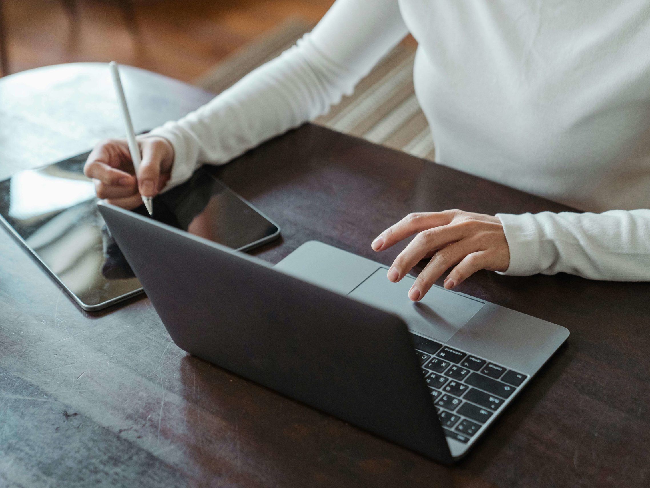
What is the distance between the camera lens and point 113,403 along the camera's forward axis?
0.58 meters

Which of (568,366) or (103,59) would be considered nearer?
(568,366)

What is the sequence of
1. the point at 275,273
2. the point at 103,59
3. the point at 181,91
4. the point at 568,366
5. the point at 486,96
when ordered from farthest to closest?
1. the point at 103,59
2. the point at 181,91
3. the point at 486,96
4. the point at 568,366
5. the point at 275,273

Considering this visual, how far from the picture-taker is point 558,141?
0.93m

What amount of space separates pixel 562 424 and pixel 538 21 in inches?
22.5

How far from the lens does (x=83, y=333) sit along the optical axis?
0.67 meters

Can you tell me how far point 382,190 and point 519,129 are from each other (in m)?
0.24

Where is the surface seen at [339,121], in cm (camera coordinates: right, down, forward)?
(5, -45, 239)

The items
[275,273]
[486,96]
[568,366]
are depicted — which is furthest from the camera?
[486,96]

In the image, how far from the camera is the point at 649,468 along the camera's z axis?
52cm

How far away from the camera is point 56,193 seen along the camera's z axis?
896 millimetres

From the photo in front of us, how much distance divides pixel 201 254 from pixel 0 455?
9.7 inches

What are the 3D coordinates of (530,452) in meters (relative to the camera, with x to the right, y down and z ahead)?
(0.17, 0.17, 0.53)

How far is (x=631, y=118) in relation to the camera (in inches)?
34.8

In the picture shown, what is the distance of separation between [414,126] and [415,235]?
163cm

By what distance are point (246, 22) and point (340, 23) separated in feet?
7.61

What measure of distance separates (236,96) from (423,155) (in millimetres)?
1271

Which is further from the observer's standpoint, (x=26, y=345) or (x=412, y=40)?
(x=412, y=40)

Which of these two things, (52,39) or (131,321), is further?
(52,39)

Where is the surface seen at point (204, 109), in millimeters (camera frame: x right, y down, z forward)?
(-184, -205, 993)

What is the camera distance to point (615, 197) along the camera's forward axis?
39.1 inches

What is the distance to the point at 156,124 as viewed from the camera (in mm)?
1045

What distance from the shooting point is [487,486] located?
50 cm
